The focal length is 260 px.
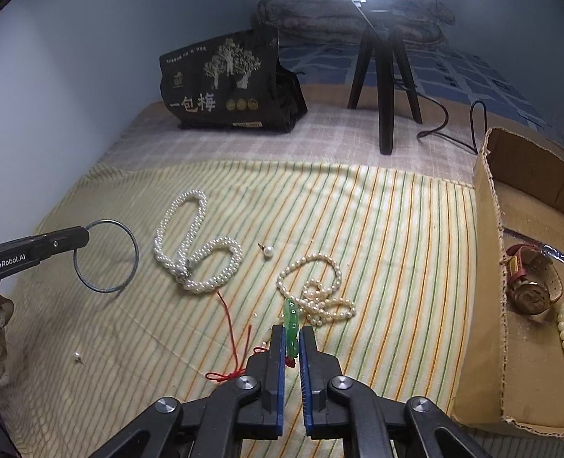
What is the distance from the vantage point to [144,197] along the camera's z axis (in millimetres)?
298

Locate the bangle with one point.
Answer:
[118, 285]

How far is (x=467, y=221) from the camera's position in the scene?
19.0cm

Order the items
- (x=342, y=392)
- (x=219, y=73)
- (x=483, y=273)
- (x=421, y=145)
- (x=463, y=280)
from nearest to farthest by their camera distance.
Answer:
(x=342, y=392) < (x=483, y=273) < (x=463, y=280) < (x=421, y=145) < (x=219, y=73)

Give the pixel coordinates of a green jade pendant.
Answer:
[290,321]

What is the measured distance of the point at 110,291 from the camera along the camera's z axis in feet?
0.699

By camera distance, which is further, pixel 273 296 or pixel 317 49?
pixel 317 49

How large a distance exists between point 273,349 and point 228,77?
34.1cm

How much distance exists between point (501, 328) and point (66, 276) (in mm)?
414

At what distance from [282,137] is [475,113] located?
1.149 ft

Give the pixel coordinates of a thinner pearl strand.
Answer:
(319, 291)

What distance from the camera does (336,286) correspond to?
17.4 centimetres

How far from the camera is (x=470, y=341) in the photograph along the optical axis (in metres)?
0.122

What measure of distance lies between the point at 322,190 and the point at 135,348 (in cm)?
21.9

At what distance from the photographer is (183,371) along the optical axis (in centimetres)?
15.4

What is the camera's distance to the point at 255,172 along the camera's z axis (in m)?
0.279

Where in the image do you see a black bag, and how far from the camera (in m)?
[227, 86], 0.315 m

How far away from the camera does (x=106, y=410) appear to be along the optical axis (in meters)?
0.138

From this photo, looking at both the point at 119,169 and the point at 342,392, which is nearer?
the point at 342,392

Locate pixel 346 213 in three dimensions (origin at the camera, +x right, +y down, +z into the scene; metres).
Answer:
(0.055, -0.014, 0.217)

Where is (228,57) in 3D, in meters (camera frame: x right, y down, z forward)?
(-0.072, -0.237, 0.288)

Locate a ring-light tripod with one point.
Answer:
[384,70]

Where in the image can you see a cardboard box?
[490, 241]
